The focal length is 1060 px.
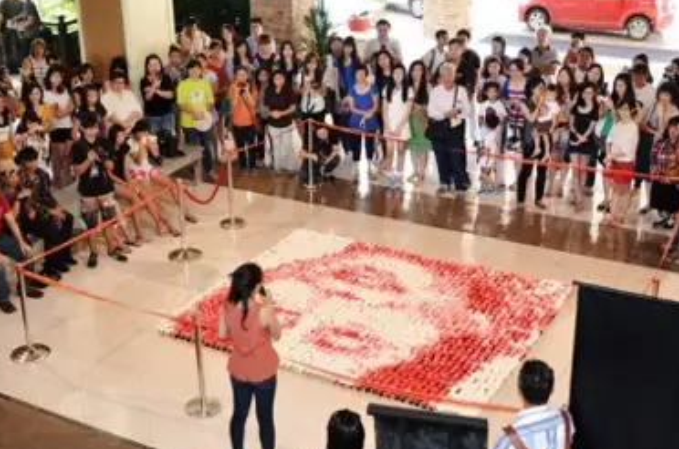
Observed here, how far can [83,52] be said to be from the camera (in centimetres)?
1384

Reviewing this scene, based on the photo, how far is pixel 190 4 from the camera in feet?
54.8

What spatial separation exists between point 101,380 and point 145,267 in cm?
205

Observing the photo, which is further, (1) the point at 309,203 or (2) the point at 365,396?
(1) the point at 309,203

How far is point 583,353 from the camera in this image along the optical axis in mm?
5359

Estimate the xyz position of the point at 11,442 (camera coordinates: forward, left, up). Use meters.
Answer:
(7.72, 2.41, -1.61)

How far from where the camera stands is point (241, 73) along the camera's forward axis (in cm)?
1202

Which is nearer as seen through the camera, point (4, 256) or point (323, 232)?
point (4, 256)

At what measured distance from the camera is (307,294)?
965cm

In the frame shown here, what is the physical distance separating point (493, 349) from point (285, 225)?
10.7ft

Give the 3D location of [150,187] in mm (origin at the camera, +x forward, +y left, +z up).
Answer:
(10990, 1969, 390)

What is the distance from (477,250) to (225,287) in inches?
99.5

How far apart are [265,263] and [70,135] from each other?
2.96m

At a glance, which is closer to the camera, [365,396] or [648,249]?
[365,396]

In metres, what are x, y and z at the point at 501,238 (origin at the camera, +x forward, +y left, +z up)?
(10.74, -1.63, -0.14)

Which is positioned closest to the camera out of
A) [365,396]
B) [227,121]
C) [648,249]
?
[365,396]

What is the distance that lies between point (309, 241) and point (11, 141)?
3.16 m

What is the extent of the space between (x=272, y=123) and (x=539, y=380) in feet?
24.9

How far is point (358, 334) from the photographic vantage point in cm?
895

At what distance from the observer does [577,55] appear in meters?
11.6

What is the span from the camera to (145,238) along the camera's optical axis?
35.9 feet

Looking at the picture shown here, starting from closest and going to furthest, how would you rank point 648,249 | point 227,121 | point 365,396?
point 365,396 < point 648,249 < point 227,121

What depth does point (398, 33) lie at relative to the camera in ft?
69.5
